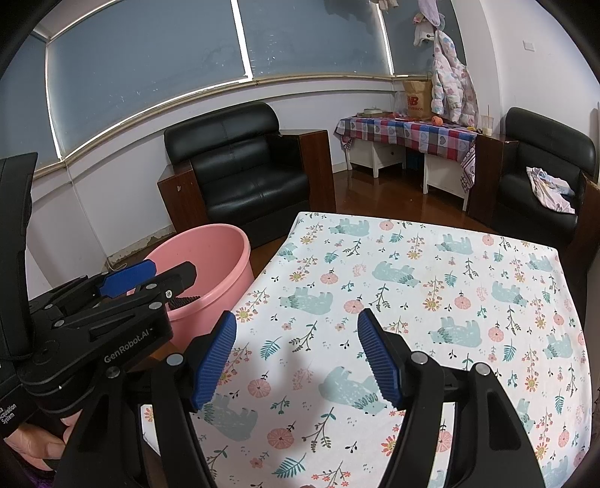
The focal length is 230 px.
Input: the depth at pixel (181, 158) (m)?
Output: Approximately 1.269 m.
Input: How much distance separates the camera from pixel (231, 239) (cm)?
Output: Around 40.1 cm.
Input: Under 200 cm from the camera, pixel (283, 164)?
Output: Yes.
